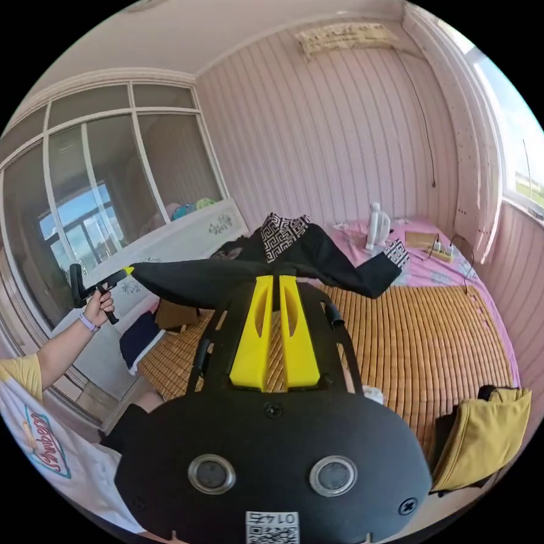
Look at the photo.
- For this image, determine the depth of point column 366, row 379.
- roughly 41.5 cm
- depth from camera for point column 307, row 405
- roughly 4.4 cm
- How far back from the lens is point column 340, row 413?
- roughly 4.0 cm
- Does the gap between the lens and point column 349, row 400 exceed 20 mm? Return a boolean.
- true
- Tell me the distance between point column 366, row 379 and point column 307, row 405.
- roughly 54.8 cm
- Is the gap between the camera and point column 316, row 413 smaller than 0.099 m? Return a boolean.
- true
